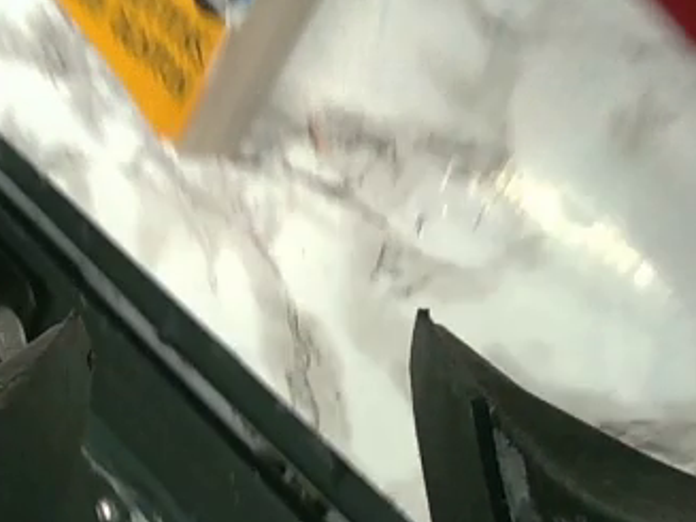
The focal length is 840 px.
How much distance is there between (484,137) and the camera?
0.787 feet

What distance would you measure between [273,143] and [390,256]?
0.202ft

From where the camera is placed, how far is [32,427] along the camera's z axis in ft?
0.376

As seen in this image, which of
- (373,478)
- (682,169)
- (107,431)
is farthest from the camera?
(107,431)

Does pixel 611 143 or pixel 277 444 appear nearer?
pixel 611 143

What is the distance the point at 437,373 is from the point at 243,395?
19.7 centimetres

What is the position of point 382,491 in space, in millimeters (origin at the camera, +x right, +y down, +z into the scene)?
(11, 75, 278)

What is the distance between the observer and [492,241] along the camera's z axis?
24.2 centimetres

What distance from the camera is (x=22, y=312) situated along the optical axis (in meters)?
0.402

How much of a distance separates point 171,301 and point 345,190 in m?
0.106

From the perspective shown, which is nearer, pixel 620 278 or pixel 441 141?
pixel 620 278

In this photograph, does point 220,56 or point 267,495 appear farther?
point 267,495

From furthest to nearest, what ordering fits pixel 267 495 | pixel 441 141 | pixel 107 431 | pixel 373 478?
pixel 107 431 → pixel 267 495 → pixel 373 478 → pixel 441 141

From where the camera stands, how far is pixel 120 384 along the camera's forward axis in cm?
36.5

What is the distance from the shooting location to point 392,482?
0.903ft

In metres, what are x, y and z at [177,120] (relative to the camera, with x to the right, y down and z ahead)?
(-0.058, -0.048, 0.280)

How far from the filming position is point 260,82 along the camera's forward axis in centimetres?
28.3

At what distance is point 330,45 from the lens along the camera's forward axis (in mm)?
271

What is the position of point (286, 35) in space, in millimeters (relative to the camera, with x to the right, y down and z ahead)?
(-21, -75, 274)

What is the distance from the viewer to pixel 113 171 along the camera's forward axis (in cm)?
35.2

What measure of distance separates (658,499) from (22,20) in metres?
0.385

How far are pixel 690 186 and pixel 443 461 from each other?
4.59 inches

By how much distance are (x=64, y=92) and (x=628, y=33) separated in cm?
25.4
